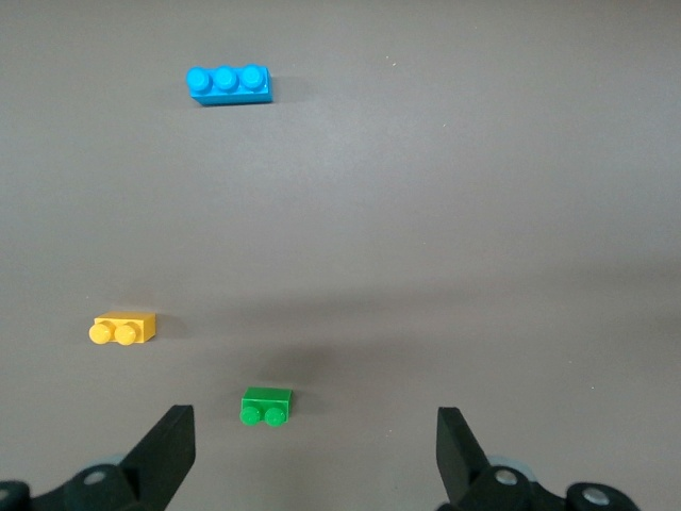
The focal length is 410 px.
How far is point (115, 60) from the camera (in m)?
0.521
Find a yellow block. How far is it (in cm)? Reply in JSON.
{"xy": [126, 329], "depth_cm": 51.4}
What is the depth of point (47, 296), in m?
0.556
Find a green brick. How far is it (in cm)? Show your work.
Pixel: (268, 405)
Opposite edges: (242, 405), (290, 408)
Apparent size = √((290 - 242)² + (408 - 405)²) = 48 px
Actual size ≈ 6.3 cm
Distance = focal length · actual size / apparent size = 410 · 6.3 / 48 = 53.8 cm
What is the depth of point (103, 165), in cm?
53.7
